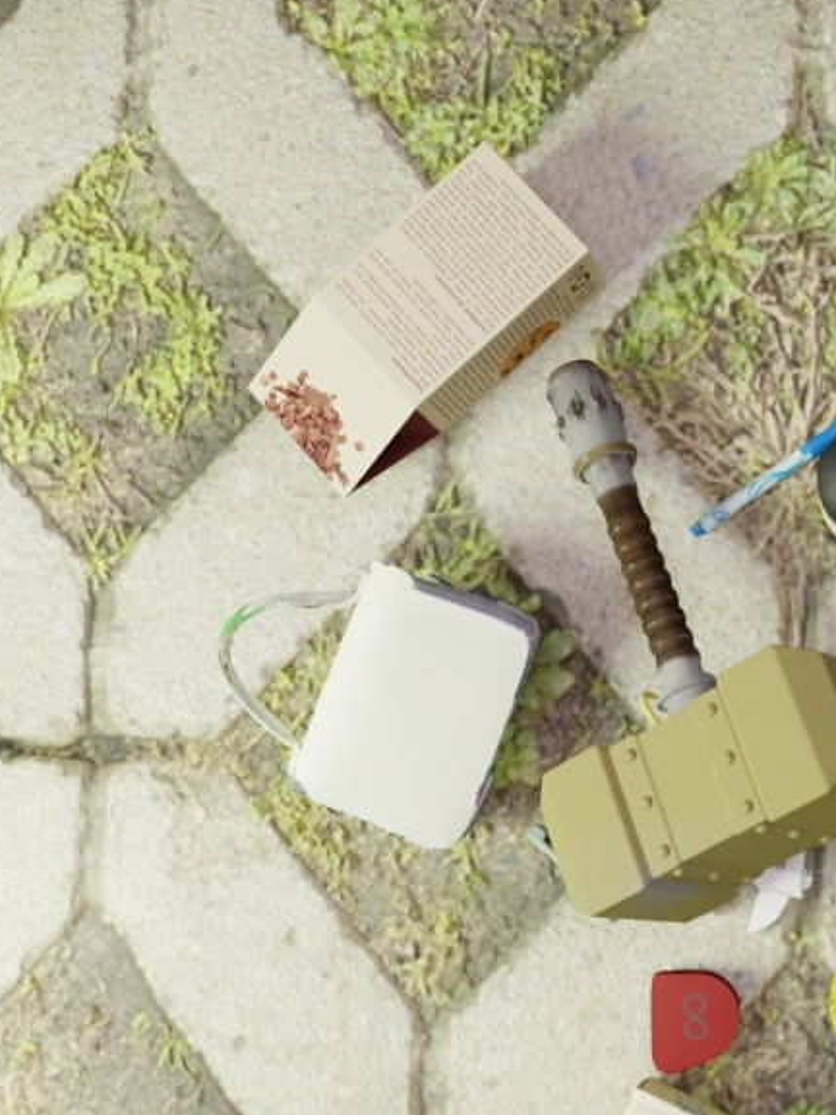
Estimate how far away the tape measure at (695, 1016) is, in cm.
103.1
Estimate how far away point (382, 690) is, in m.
1.01
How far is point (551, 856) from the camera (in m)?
1.04
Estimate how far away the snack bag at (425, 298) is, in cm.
107.9
